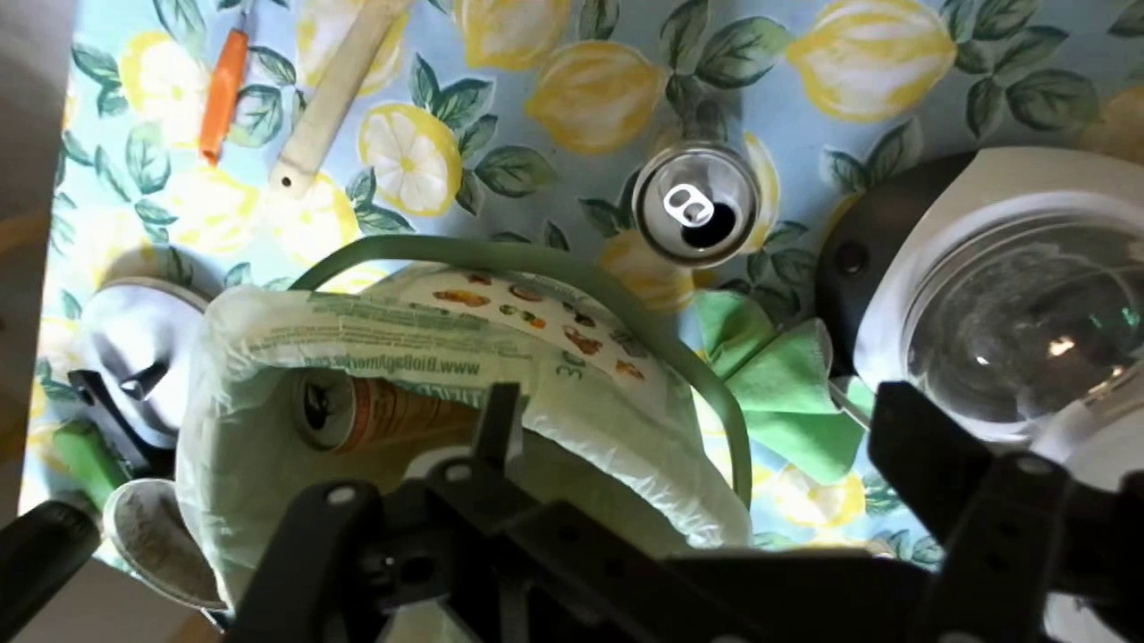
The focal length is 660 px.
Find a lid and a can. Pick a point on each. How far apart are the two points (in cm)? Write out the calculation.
Lid: at (697, 184), depth ~ 27.6 cm
Can: at (355, 412), depth ~ 34.4 cm
Difference across the image ~ 19.7 cm
Depth difference = 34.4 - 27.6 = 6.8 cm
Distance = sqrt(difference across the image**2 + depth difference**2) = sqrt(19.7**2 + 6.8**2) = 20.8 cm
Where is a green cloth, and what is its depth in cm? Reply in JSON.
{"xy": [772, 367], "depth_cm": 42.6}
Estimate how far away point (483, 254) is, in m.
0.387
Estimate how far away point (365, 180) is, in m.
0.462
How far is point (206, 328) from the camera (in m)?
0.311
